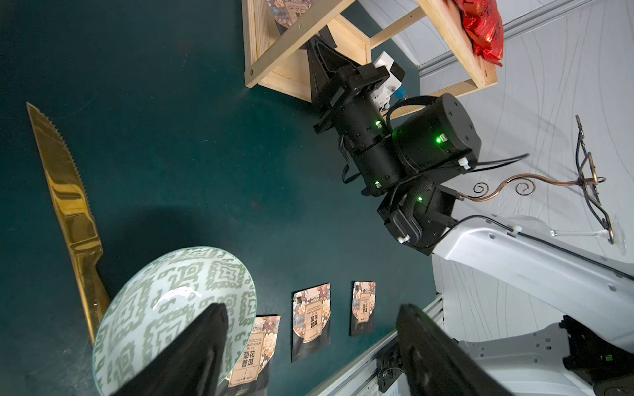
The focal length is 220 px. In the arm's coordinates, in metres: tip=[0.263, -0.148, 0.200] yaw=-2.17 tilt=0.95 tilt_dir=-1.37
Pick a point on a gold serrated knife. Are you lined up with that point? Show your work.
Gold serrated knife: at (65, 192)
Where the gripper would land if it went straight down: (191, 267)
Offset right in the image ≈ -0.092 m
Offset up in the image ≈ 0.062 m
Image right, in the arm's axes = (cos(yaw), sin(yaw)) = (cos(-2.17), sin(-2.17)) = (-0.564, -0.826)
Image up, in the arm's axes = (-sin(yaw), cos(yaw)) = (0.826, -0.564)
Move = offset right × image right + offset up × image up = -0.092 × (-0.564, -0.826) + 0.062 × (0.826, -0.564) = (0.103, 0.041) m
Goal = tip + move = (0.263, -0.148) + (0.103, 0.041) = (0.366, -0.107) m
Length of the move = √(0.103² + 0.041²) = 0.111 m
Lined up (within 0.02 m)? 0.111 ≥ 0.02, so no
